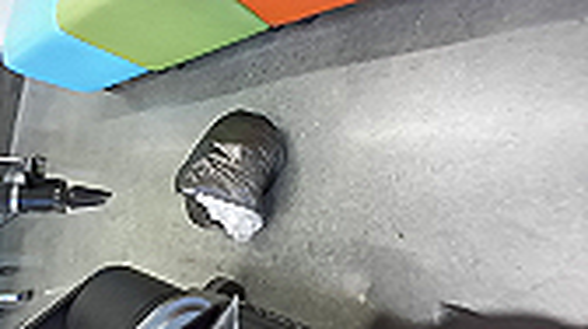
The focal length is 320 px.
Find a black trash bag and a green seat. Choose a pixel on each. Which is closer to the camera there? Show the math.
Black trash bag: pixel (232, 169), depth ~ 78.2 cm
Green seat: pixel (159, 33), depth ~ 96.0 cm
Compare the depths: 78.2 < 96.0
Closer: black trash bag
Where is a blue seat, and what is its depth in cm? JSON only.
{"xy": [47, 54], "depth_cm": 114.1}
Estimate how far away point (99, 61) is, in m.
1.186
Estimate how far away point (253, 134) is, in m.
0.835
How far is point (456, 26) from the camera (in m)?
0.730
